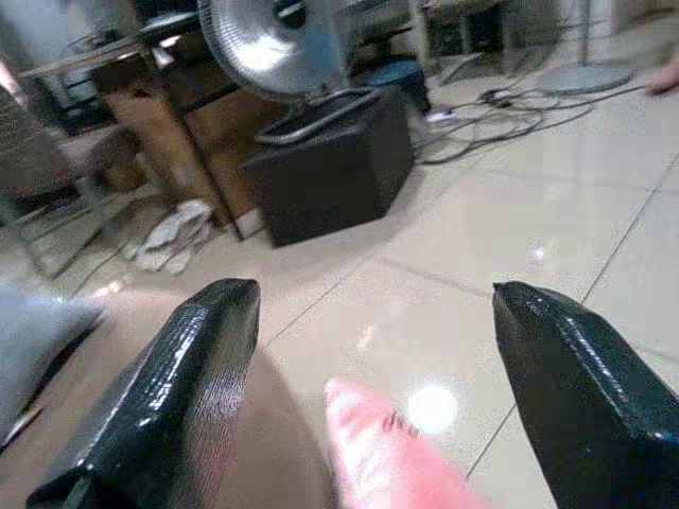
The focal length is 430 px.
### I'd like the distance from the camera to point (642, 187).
Around 1088 mm.

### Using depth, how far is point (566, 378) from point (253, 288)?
Around 68 mm.

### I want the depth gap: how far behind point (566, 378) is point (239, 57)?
Around 1043 mm.

